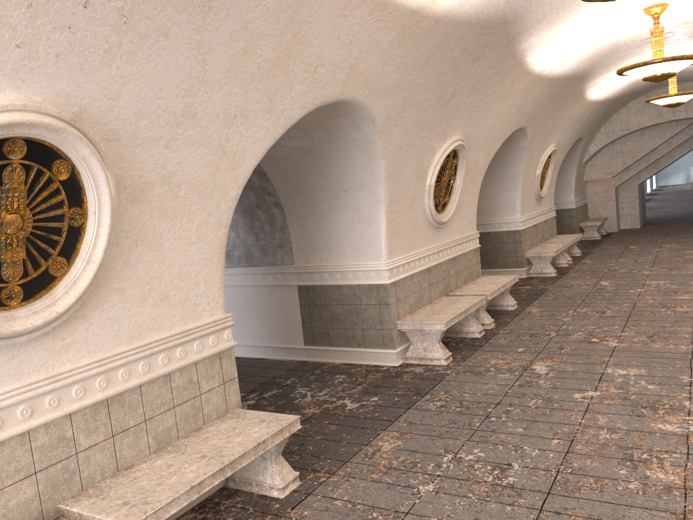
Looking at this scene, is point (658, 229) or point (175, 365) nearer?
point (175, 365)

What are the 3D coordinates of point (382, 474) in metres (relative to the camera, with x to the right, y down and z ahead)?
(0.26, 1.56, 4.35)

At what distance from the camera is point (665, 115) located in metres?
16.1

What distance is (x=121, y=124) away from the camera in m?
3.39

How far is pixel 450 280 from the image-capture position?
858 cm

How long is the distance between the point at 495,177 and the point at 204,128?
8.98 metres

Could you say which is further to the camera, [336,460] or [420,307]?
[420,307]

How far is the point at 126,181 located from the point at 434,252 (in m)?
5.15

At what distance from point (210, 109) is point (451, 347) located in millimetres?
4743

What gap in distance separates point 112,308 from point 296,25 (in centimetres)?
221

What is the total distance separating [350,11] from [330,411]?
3.55m

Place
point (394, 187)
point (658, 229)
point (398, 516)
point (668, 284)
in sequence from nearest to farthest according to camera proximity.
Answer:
point (398, 516), point (394, 187), point (668, 284), point (658, 229)

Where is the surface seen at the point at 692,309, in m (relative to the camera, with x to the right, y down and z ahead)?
(4.70, 0.67, 8.14)

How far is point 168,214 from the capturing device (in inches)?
155

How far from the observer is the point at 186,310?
4213 millimetres

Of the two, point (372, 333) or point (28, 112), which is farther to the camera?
point (372, 333)

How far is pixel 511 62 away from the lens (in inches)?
299

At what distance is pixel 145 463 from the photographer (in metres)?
3.76

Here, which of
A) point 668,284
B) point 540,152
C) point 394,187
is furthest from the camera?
point 540,152

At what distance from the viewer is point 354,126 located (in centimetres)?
602

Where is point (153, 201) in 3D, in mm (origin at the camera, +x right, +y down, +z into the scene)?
(-1227, -372, 3810)

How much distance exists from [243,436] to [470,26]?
4.40m

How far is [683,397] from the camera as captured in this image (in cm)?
517
